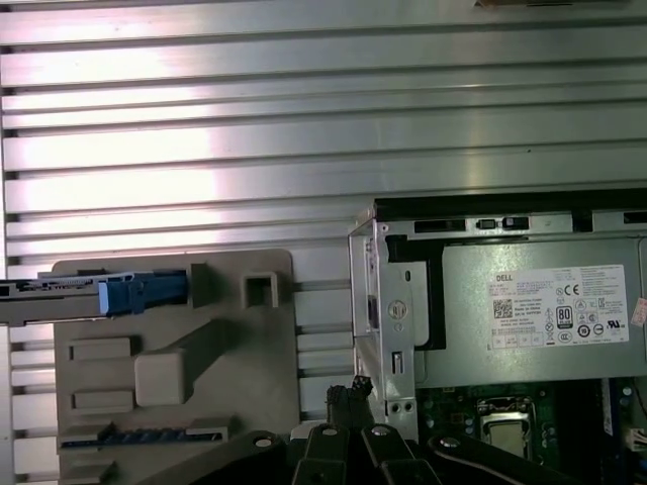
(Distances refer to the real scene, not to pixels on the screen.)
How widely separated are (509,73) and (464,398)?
1.008 feet

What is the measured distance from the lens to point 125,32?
1.231 feet

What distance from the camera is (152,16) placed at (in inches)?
14.79

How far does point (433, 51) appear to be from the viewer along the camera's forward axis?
380 millimetres

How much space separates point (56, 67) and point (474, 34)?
400mm

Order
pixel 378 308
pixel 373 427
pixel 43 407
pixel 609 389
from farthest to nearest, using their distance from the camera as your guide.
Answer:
1. pixel 43 407
2. pixel 609 389
3. pixel 378 308
4. pixel 373 427

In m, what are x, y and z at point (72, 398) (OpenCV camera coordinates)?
(-0.219, 0.132, 0.347)

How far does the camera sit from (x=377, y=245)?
20.6cm

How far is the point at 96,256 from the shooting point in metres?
0.371

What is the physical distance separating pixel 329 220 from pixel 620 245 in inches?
8.80

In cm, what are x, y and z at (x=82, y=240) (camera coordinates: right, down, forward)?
(-22.4, -0.7, 37.1)

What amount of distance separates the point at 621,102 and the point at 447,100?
17.0 centimetres

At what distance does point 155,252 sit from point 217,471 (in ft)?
1.014

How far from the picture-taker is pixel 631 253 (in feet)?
0.714

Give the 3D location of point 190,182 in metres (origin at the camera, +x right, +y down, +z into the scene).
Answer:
(-0.123, -0.061, 0.373)

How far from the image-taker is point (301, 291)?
0.372 meters

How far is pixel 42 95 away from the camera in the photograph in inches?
14.74

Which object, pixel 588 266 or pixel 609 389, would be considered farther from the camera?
pixel 609 389

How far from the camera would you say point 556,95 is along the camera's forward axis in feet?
1.252

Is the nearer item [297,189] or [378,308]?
[378,308]

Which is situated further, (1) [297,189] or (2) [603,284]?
(1) [297,189]

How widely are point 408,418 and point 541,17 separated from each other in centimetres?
39.5

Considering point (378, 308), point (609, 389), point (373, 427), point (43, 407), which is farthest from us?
point (43, 407)
